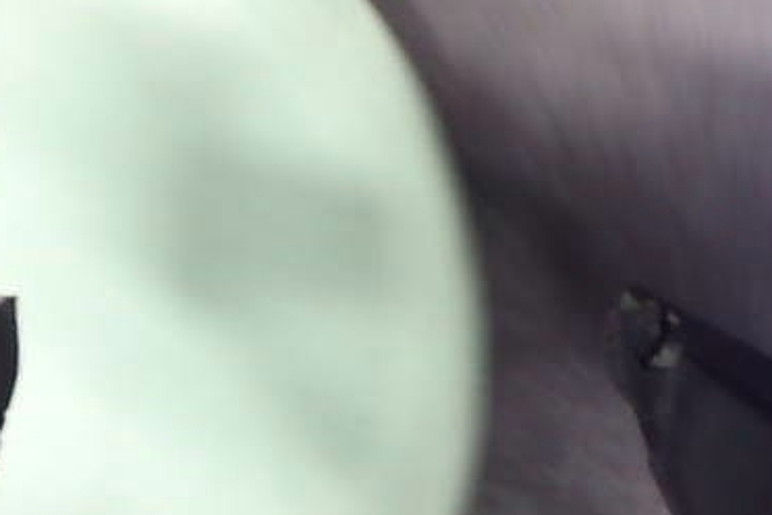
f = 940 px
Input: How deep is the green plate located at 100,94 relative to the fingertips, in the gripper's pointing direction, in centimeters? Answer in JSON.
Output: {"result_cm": 10.1}
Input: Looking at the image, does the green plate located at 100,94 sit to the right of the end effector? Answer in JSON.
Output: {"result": false}
